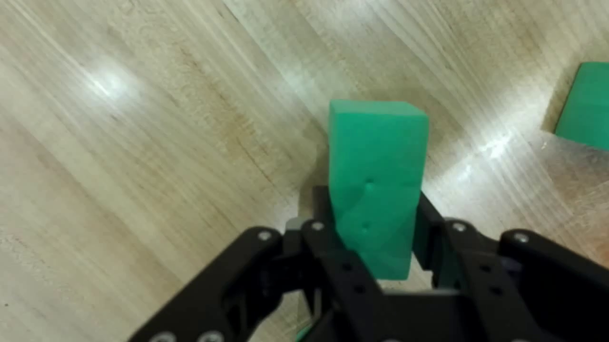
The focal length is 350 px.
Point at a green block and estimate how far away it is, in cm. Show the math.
Location: (379, 129)
Edges: (329, 188), (419, 191)
Size in pixels = √((419 − 329)² + (191 − 188)²) = 90 px
True size ≈ 3.7 cm
Distance = focal length × true size / size in pixels = 350 × 3.7 / 90 = 14.4 cm
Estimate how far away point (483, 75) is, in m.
0.174
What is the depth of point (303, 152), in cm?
19.2
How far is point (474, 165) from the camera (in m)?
0.188
